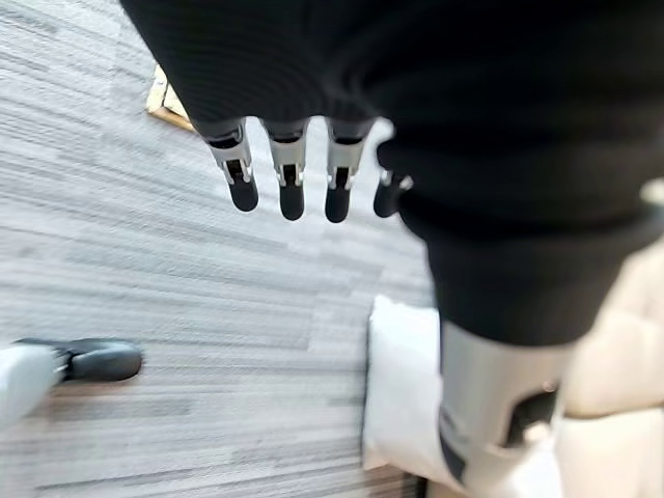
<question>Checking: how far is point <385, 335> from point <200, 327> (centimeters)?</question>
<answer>Straight line: 42.4 centimeters.</answer>
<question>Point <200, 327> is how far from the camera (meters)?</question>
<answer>0.614 meters.</answer>
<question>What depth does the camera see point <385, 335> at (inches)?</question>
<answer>Roughly 31.6 inches from the viewpoint.</answer>
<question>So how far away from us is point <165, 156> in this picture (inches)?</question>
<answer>Roughly 22.9 inches from the viewpoint.</answer>
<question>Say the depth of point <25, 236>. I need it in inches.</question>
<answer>Estimated at 19.0 inches.</answer>
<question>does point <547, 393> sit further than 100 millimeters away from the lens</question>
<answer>no</answer>
